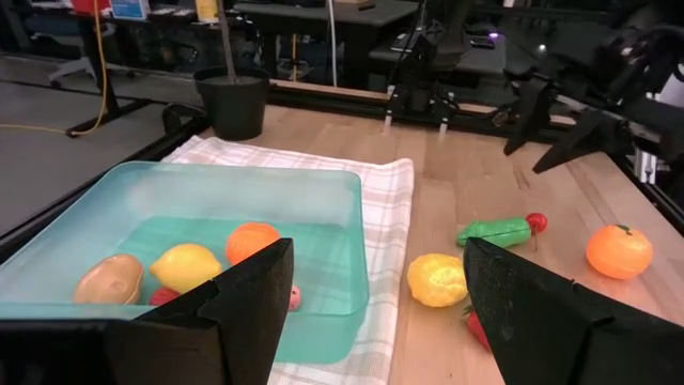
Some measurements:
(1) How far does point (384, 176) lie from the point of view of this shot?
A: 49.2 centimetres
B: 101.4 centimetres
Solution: A: 49.2 centimetres
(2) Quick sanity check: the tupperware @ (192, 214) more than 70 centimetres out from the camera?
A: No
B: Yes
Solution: A: No
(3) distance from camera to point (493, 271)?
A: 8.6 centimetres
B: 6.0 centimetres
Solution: A: 8.6 centimetres
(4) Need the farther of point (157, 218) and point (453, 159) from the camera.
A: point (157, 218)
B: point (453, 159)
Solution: B: point (453, 159)
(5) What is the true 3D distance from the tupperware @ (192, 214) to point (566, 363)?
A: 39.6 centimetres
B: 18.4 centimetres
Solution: A: 39.6 centimetres
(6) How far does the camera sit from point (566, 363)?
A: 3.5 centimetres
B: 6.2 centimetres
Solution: B: 6.2 centimetres
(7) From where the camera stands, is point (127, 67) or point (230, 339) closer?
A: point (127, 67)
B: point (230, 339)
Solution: B: point (230, 339)
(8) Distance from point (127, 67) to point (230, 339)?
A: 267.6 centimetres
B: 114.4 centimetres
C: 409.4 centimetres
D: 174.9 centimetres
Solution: C: 409.4 centimetres
